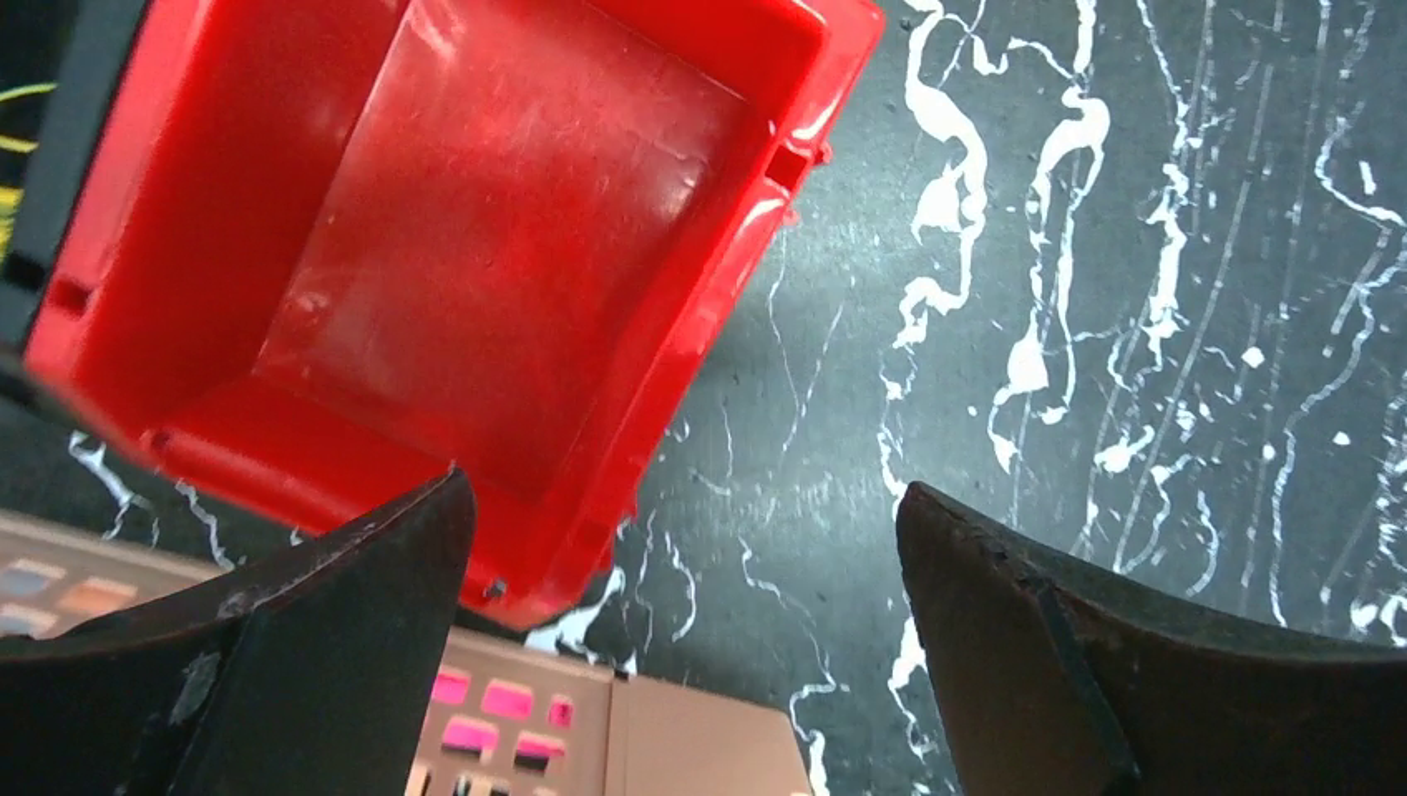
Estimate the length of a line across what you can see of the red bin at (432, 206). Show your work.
Physical size ≈ 12.6 cm
Edge pixels: (125, 66), (719, 327)
Size in the image = sqrt((719 - 125)^2 + (327 - 66)^2) = 649 px
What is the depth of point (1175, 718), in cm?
6.3
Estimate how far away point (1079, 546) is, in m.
0.254
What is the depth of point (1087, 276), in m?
0.232
